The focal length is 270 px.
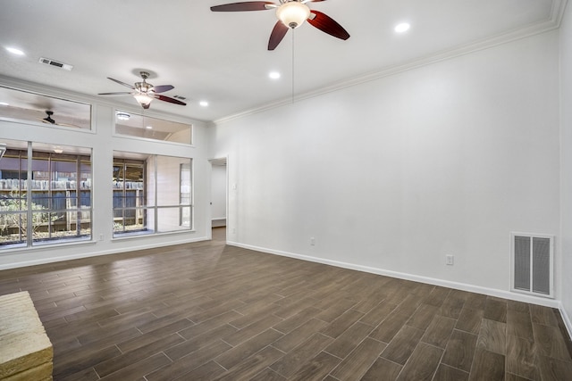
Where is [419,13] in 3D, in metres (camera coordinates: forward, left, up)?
(2.85, -1.43, 1.89)

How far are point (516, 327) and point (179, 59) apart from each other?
505cm

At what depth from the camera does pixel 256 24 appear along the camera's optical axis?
119 inches

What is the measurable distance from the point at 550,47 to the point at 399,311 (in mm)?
3377

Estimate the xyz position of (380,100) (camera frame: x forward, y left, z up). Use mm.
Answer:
(4180, -1480, 1417)

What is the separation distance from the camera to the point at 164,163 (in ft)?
22.1

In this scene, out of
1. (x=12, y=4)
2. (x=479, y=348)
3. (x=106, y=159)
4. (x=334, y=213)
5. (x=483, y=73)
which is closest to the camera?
(x=479, y=348)

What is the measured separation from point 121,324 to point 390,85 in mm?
4578

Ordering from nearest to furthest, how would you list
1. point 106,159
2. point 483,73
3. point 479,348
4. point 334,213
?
1. point 479,348
2. point 483,73
3. point 334,213
4. point 106,159

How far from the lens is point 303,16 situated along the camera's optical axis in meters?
2.20

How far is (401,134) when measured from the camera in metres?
3.95

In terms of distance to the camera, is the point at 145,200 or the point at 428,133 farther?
the point at 145,200

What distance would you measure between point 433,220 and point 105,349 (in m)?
3.90

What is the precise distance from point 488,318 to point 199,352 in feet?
9.15

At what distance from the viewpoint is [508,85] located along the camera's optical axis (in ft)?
10.4

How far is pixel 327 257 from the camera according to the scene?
480cm

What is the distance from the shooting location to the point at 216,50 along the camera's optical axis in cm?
360

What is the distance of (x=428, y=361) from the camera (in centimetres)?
201

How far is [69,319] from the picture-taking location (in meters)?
2.68

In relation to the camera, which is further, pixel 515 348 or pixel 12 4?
pixel 12 4

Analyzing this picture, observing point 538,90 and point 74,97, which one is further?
point 74,97

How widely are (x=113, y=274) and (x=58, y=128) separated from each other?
308cm

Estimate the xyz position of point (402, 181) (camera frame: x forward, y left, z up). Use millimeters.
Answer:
(3930, -1721, 132)
